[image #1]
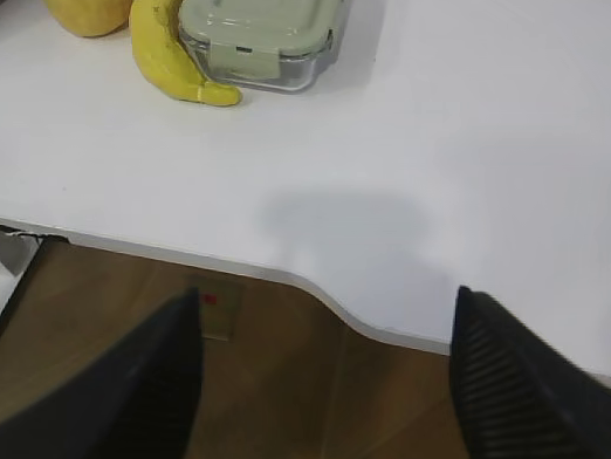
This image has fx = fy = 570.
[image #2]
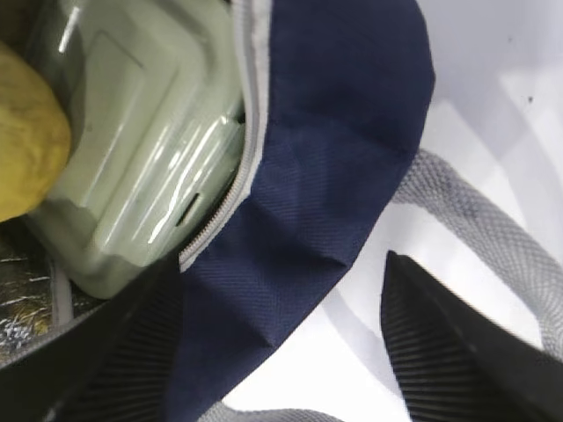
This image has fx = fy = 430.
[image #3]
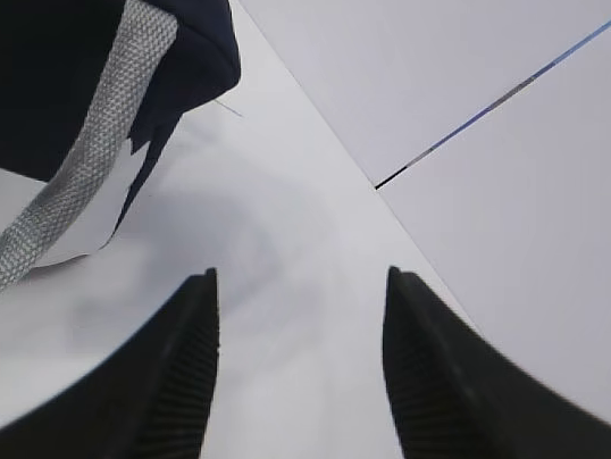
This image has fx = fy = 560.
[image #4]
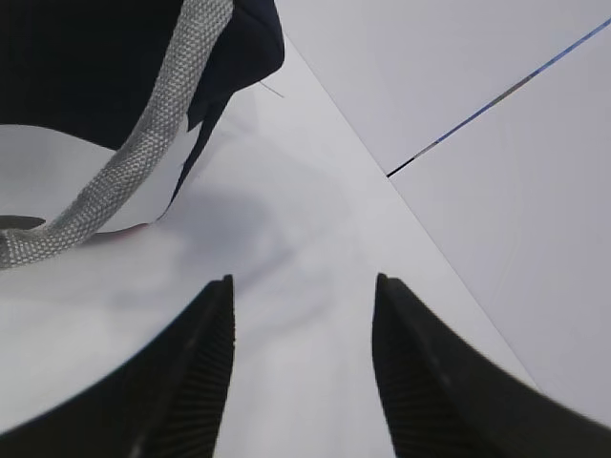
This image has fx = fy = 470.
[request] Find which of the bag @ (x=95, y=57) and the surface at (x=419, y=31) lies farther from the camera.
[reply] Comparing how far the bag @ (x=95, y=57) and the surface at (x=419, y=31) are from the camera, the farther is the surface at (x=419, y=31).
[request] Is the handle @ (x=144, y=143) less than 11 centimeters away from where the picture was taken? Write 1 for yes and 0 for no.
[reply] 0
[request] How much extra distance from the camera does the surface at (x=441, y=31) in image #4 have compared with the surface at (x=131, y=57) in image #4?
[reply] The camera's distance to the surface at (x=441, y=31) in image #4 is greater than its distance to the surface at (x=131, y=57) in image #4 by 28.1 centimeters.
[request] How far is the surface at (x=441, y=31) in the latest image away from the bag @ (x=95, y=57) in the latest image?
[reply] The surface at (x=441, y=31) in the latest image and the bag @ (x=95, y=57) in the latest image sit about 37.8 centimeters from each other.
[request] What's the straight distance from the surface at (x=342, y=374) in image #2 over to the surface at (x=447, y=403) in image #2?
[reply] Measured point to point, the surface at (x=342, y=374) in image #2 and the surface at (x=447, y=403) in image #2 are 16.0 centimeters apart.
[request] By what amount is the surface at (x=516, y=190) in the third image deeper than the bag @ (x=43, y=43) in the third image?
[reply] The extra depth of the surface at (x=516, y=190) in the third image over the bag @ (x=43, y=43) in the third image is 31.3 centimeters.
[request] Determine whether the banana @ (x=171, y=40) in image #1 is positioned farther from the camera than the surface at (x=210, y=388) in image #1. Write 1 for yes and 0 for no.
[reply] 0
